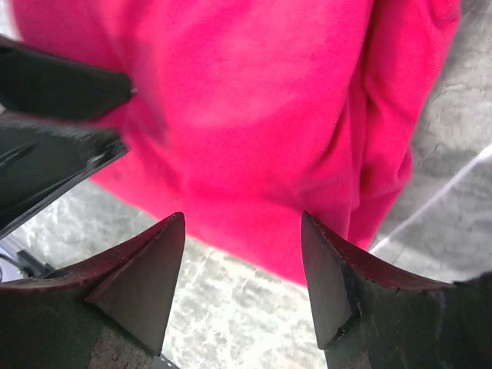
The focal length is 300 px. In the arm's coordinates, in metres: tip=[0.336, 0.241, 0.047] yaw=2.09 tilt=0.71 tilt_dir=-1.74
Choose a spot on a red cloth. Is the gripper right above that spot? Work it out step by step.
Red cloth: at (274, 111)
Where the gripper would land: (248, 214)
Error right in the image ≈ 0.017 m
Error up in the image ≈ 0.056 m
Image right, in the arm's axes = (cos(yaw), sin(yaw)) = (cos(2.09), sin(2.09)) = (-0.496, 0.868)
Image up, in the arm's axes = (-sin(yaw), cos(yaw)) = (-0.868, -0.496)
Move = error right · image right + error up · image up = 0.017 · (-0.496, 0.868) + 0.056 · (-0.868, -0.496) = (-0.057, -0.013) m
New position = tip + move = (0.336, 0.241) + (-0.057, -0.013) = (0.279, 0.228) m
Distance to move = √((-0.057)² + (-0.013)²) = 0.058 m
Lined up (within 0.02 m)? 0.058 ≥ 0.02, so no
